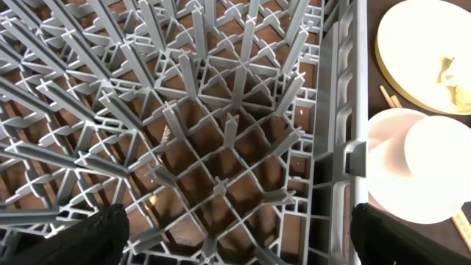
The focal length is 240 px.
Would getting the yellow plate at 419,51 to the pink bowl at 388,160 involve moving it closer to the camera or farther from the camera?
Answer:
Closer.
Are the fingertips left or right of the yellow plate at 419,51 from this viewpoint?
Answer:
Left.
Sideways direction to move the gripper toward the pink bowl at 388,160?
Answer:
Right.
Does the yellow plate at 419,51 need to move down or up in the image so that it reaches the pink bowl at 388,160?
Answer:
Down.
